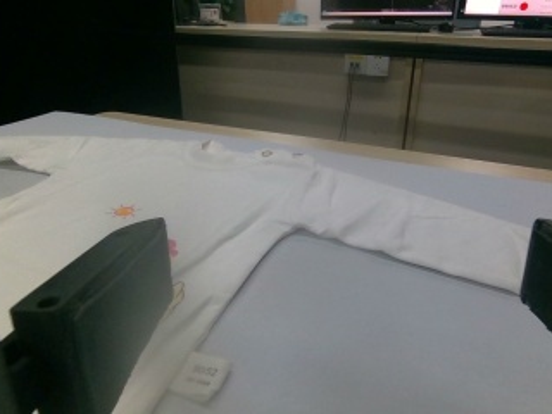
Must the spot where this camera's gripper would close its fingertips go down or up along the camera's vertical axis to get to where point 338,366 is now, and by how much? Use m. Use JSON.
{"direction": "down", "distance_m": 0.075}

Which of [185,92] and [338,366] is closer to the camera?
[338,366]

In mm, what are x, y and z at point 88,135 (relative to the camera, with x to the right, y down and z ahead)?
(-260, -101, 551)

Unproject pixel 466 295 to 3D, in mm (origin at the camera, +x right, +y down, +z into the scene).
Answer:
(121, 56, 226)

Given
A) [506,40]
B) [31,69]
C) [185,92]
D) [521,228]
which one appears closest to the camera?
[521,228]

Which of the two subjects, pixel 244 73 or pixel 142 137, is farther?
pixel 244 73

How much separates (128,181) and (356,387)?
1.010ft

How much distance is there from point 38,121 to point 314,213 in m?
0.517

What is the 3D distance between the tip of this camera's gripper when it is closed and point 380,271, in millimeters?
155

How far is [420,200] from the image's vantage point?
334 mm

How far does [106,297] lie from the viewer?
0.068 metres

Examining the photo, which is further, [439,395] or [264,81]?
[264,81]

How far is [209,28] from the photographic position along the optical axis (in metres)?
1.594

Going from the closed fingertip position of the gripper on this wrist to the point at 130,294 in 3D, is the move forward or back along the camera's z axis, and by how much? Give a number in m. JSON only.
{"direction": "back", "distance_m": 0.035}

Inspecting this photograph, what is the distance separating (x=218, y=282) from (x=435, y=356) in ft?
0.450

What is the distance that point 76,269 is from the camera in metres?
0.070

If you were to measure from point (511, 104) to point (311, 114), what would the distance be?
30.29 inches

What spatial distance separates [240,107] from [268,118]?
0.141 m

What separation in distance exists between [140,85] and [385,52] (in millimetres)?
863

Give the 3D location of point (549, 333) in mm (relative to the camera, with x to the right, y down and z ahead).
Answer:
(152, 71, 194)

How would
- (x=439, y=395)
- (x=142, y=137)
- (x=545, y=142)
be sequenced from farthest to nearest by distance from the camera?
1. (x=545, y=142)
2. (x=142, y=137)
3. (x=439, y=395)

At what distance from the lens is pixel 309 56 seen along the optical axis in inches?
58.67

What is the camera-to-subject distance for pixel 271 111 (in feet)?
5.465

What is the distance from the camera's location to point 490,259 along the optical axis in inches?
9.97

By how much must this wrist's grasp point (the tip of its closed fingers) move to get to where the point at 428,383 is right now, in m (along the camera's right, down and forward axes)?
(0.055, 0.080, 0.065)

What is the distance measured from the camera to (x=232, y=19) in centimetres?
197.4

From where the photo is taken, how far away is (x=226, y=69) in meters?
1.665
